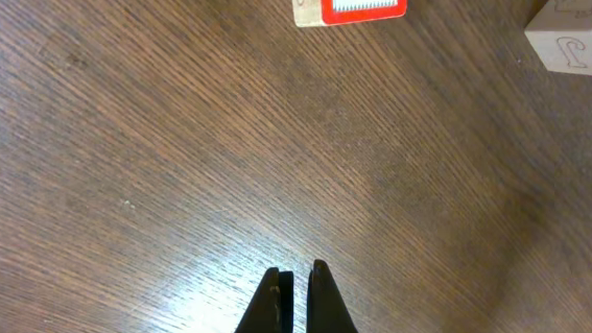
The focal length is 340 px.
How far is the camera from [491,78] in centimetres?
16.5

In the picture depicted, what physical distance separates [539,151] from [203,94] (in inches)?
7.21

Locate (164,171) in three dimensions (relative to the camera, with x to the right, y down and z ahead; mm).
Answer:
(-54, 2, 137)

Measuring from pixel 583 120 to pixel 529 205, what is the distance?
5.5 cm

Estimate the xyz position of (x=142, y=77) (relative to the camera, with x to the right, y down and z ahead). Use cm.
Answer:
(-5.7, -3.3, 12.3)

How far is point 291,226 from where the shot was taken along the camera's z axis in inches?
6.43

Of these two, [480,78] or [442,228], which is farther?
[442,228]

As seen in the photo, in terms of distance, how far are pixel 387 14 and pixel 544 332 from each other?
28.0cm

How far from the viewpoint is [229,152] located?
0.466 ft

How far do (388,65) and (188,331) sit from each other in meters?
0.160

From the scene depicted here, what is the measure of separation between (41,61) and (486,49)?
0.597 feet

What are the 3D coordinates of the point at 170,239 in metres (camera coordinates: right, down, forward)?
(-0.056, 0.032, 0.148)

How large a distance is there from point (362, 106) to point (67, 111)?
0.117 meters

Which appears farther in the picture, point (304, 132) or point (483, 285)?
point (483, 285)

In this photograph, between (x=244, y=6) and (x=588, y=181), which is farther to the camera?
(x=588, y=181)

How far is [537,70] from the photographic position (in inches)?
6.72

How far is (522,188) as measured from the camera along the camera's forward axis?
0.198 m

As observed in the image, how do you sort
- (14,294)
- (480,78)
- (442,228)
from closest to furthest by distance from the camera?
1. (14,294)
2. (480,78)
3. (442,228)

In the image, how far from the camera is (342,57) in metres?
0.141

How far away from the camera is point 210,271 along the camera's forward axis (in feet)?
0.525

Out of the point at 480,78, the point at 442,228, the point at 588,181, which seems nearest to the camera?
the point at 480,78

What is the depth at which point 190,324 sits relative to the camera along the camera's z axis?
168 millimetres

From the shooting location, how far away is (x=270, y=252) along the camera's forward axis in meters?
0.165
